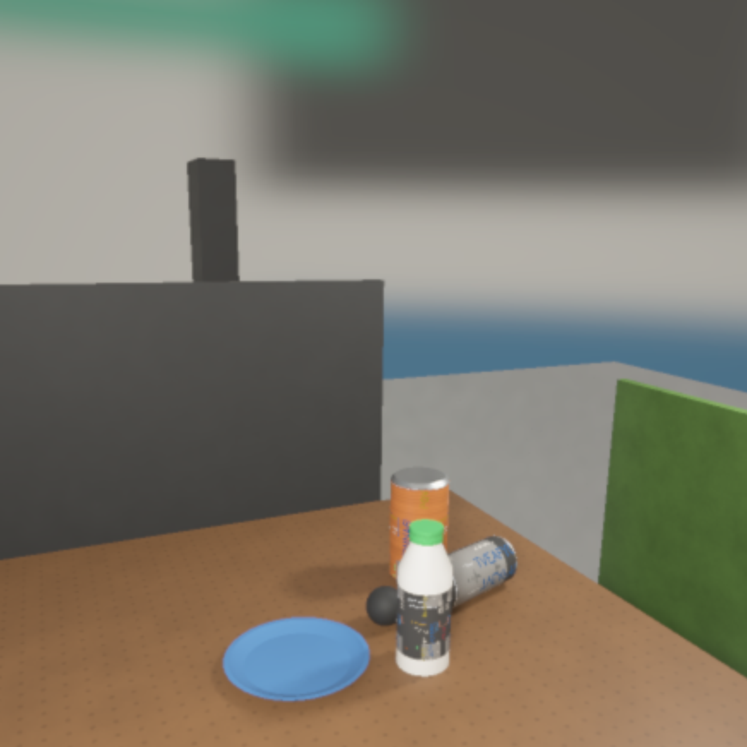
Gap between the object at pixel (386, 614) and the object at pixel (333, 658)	2.3 cm
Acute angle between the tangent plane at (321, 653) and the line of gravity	90 degrees
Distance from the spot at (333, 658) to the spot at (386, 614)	7.1 cm
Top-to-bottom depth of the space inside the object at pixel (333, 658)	0.7 cm
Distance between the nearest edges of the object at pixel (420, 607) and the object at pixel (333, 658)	2.5 cm
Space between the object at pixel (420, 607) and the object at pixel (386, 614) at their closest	2.8 cm
